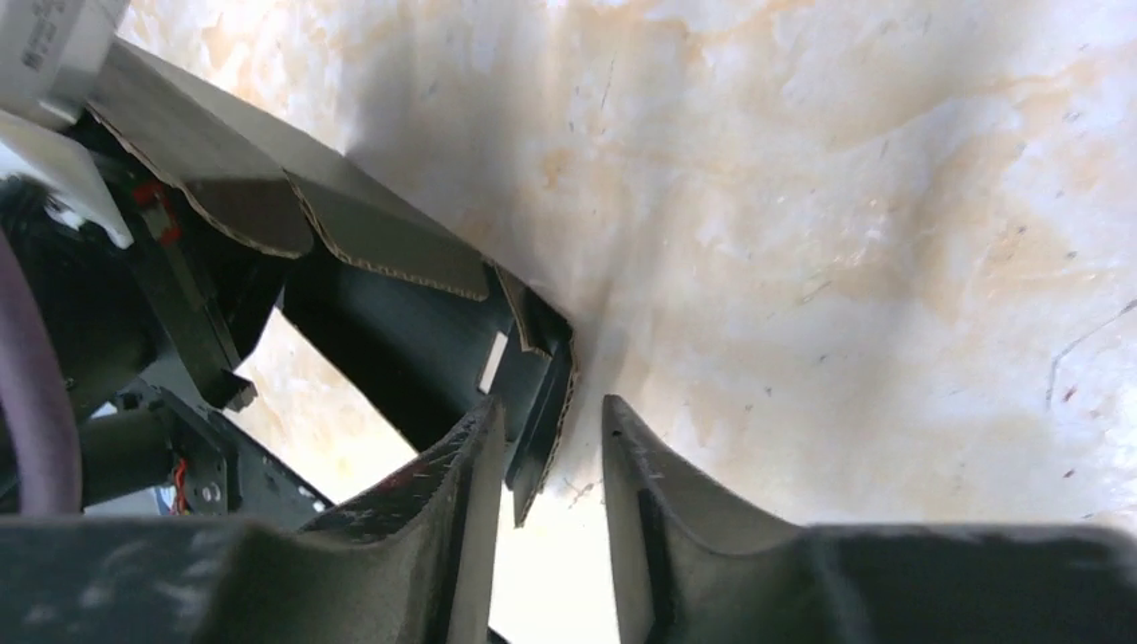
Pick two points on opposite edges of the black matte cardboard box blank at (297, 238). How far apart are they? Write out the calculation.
True size ≈ 16.7 cm
Opposite edges: (95, 89), (559, 431)
Apparent size = √((559 - 95)² + (431 - 89)²) = 576 px
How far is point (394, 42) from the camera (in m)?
0.246
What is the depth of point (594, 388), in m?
0.211
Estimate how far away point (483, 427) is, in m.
0.116
